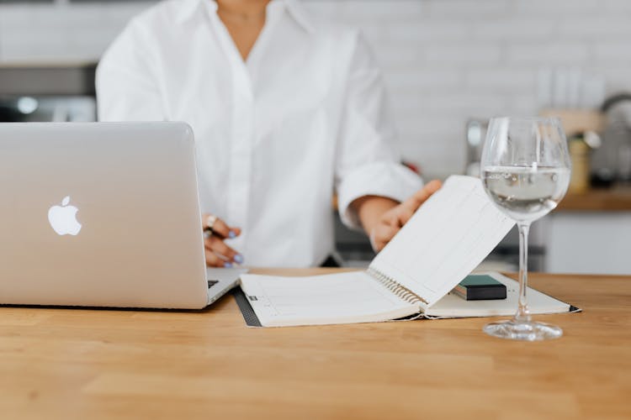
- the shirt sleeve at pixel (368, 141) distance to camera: 1.724 metres
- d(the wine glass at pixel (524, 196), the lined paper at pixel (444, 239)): 0.183 metres
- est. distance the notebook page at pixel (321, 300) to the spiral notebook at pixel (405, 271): 0.108 metres
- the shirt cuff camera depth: 1.618 metres
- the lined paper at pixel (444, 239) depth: 1.149 metres
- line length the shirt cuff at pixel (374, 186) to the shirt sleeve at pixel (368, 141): 0.128 metres
